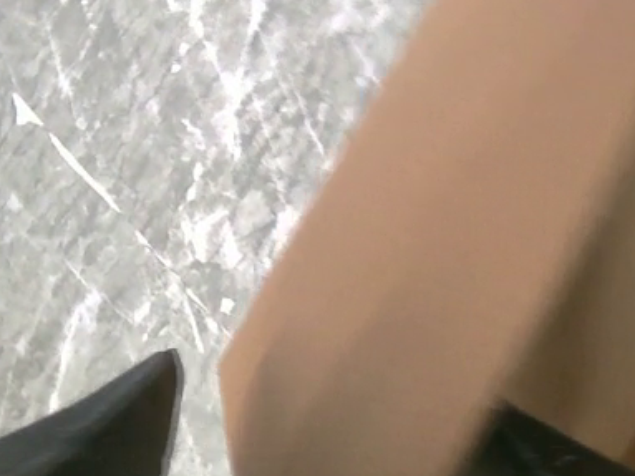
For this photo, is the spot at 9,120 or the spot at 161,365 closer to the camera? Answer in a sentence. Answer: Weighing the spot at 9,120 against the spot at 161,365 for camera distance, the nearer is the spot at 161,365.
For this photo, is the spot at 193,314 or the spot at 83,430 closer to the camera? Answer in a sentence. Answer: Weighing the spot at 193,314 against the spot at 83,430 for camera distance, the nearer is the spot at 83,430.
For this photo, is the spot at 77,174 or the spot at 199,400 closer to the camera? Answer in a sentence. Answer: Weighing the spot at 77,174 against the spot at 199,400 for camera distance, the nearer is the spot at 199,400.
